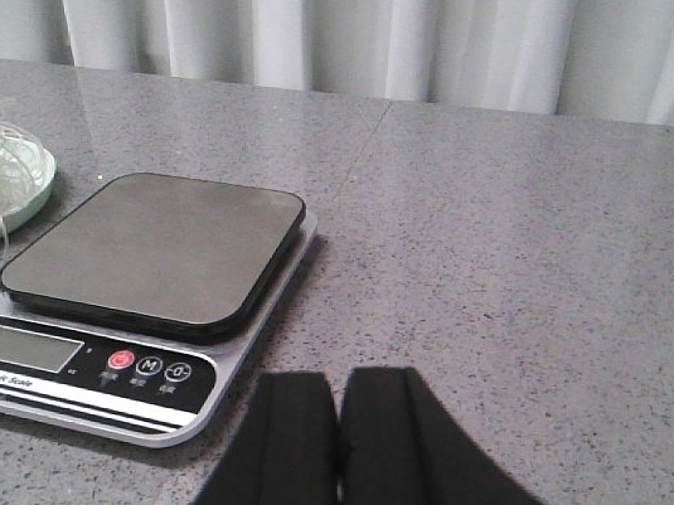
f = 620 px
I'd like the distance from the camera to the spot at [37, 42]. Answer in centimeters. 79.3
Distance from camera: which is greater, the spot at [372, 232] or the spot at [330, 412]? spot at [372, 232]
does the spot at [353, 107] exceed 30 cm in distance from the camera yes
